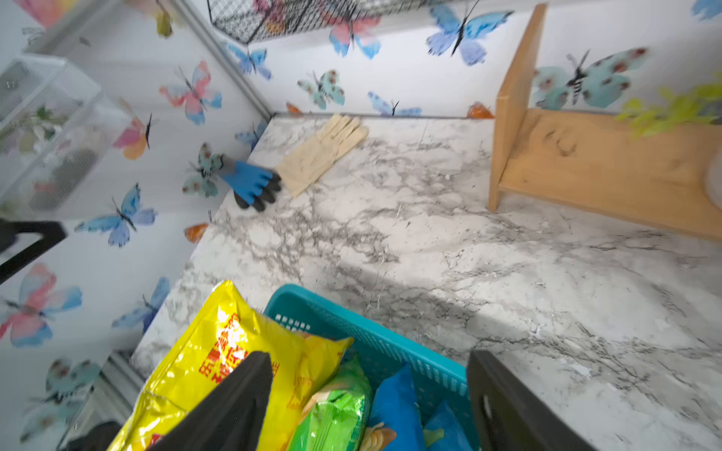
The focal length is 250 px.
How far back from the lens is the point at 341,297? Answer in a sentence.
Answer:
Relative to the camera, the point at 341,297 sits at a depth of 0.466 metres.
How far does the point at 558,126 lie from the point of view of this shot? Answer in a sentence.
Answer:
In this image, the depth of the point at 558,126 is roughly 0.384 metres.
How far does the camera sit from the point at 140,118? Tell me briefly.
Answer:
The depth of the point at 140,118 is 0.590 metres.
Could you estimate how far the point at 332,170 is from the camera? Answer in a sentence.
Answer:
By my estimate, the point at 332,170 is 0.618 metres from the camera.
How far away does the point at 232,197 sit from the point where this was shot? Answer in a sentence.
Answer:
Seen from the camera, the point at 232,197 lies at a depth of 0.708 metres.
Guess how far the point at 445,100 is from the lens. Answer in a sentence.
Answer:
The point at 445,100 lies at roughly 0.556 metres from the camera.
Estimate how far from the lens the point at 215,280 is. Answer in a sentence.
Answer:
The camera sees the point at 215,280 at a depth of 0.596 metres.
